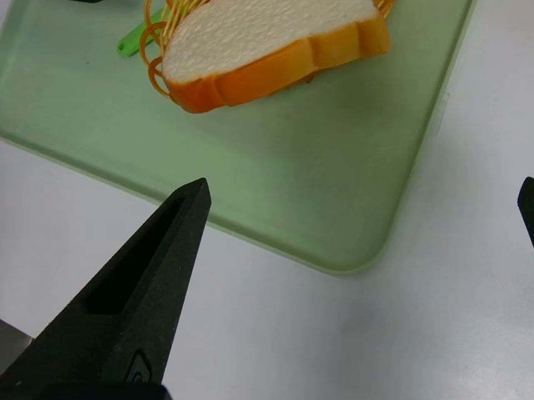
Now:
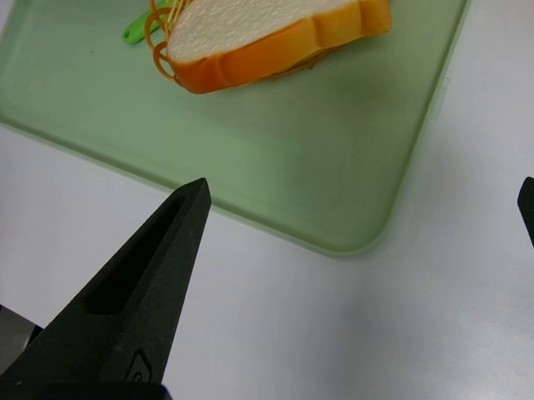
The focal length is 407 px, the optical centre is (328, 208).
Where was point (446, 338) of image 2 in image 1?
[446, 358]
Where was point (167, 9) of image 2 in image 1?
[162, 23]
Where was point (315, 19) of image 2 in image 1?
[311, 40]
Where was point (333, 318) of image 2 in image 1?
[332, 336]
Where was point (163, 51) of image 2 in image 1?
[159, 67]
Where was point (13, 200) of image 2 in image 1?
[10, 214]
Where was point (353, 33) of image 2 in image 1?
[351, 54]
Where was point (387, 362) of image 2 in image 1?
[386, 382]
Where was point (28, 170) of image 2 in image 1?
[25, 183]
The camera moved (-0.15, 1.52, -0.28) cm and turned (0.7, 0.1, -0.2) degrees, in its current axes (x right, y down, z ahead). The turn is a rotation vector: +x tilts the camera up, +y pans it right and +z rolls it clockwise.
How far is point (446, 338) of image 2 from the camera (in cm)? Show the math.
Same point in image 1: (446, 358)
Lens distortion: small
Corrected for the turn = (446, 358) rotated by (-0.7, -0.1, 0.2) degrees = (445, 364)
Disparity in y = 364 - 338 = 26 px
Pixels from centre = 364 - 208 = 156 px
Depth = (focal length · move down - pixels from centre · move ahead) / disparity = (407 · 1.52 - 156 · (-0.28)) / 26 = (618.64 - (-43.68)) / 26 = 662.32 / 26 = 25.5 cm
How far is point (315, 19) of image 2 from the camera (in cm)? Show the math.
Same point in image 1: (311, 40)
Lens distortion: small
Corrected for the turn = (311, 40) rotated by (-0.7, -0.1, 0.2) degrees = (311, 46)
Disparity in y = 46 - 19 = 27 px
Pixels from centre = 46 - 208 = -162 px
Depth = (focal length · move down - pixels from centre · move ahead) / disparity = (407 · 1.52 - (-162) · (-0.28)) / 27 = (618.64 - 45.36) / 27 = 573.28 / 27 = 21.2 cm
